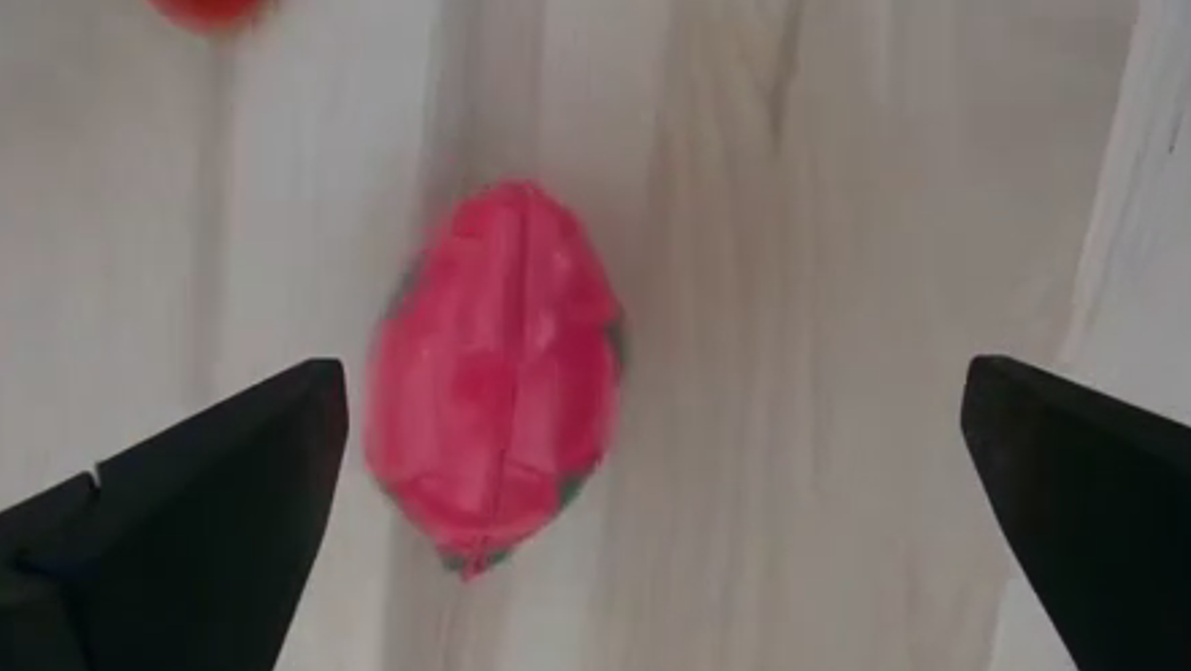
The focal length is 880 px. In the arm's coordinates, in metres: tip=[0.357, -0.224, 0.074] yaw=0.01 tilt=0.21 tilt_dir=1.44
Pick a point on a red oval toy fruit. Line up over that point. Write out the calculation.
Red oval toy fruit: at (496, 353)
Spot straight below the gripper: (622, 292)
Gap right in the picture ≈ -0.023 m
Gap up in the picture ≈ -0.003 m
Picture right, in the arm's axes = (cos(yaw), sin(yaw)) = (cos(0.01), sin(0.01)) = (1.000, 0.010)
Picture up, in the arm's axes = (-sin(yaw), cos(yaw)) = (-0.010, 1.000)
Move = gap right * picture right + gap up * picture up = -0.023 * (1.000, 0.010) + (-0.003) * (-0.010, 1.000) = (-0.023, -0.003) m
Target = tip + move = (0.357, -0.224) + (-0.023, -0.003) = (0.334, -0.227) m
Length of the move = sqrt((-0.023)^2 + (-0.003)^2) = 0.023 m
Lined up to begin with (within 0.02 m)? 0.023 >= 0.02, so no
